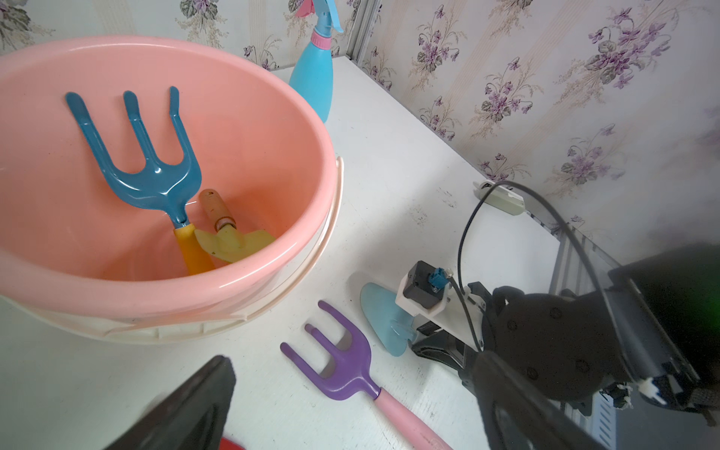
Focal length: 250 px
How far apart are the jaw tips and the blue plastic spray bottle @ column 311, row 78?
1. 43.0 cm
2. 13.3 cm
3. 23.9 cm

1

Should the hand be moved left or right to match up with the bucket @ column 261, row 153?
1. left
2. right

1

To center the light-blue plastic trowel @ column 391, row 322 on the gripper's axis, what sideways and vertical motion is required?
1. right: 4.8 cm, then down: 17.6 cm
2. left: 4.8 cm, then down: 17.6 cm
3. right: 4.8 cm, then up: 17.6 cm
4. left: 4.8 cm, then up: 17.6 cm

1

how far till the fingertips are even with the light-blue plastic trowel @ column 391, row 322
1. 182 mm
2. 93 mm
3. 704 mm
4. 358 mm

1

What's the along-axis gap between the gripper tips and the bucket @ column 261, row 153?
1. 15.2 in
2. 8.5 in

2

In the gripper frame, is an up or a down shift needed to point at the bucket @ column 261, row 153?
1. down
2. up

2

